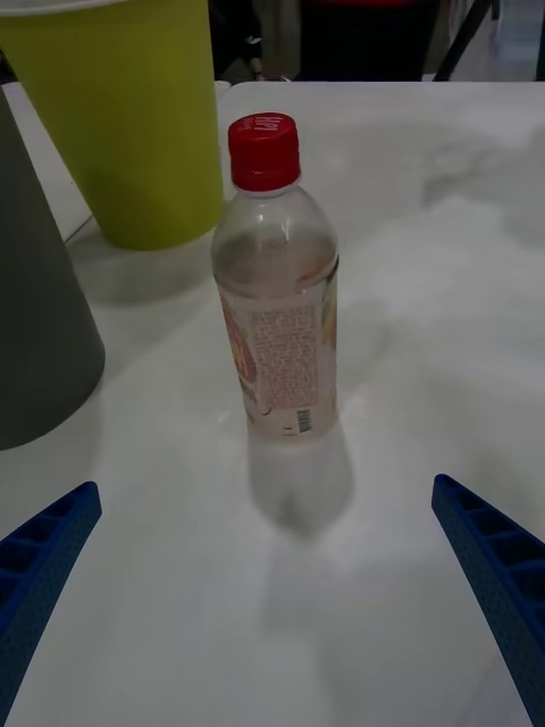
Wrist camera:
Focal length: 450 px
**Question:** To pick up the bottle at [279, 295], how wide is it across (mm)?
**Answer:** 63 mm

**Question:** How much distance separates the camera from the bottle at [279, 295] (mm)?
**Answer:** 219 mm

